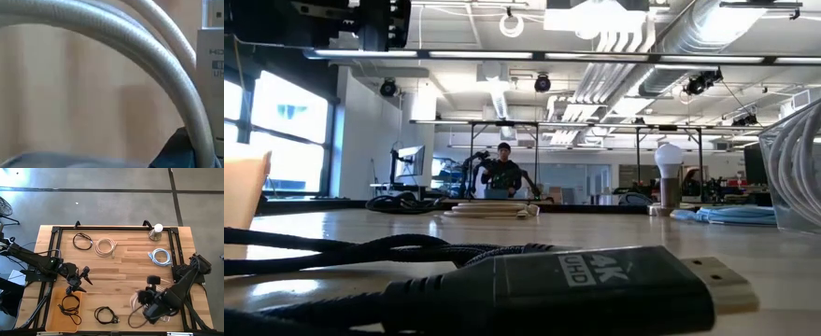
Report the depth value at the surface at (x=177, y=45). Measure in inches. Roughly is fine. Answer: 4 in
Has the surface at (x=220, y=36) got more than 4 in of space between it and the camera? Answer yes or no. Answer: no
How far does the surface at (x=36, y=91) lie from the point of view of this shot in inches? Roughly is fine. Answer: 12 in
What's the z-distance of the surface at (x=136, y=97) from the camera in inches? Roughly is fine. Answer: 13 in
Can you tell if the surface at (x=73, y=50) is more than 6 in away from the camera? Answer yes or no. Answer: yes
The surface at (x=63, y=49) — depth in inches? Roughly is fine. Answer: 13 in
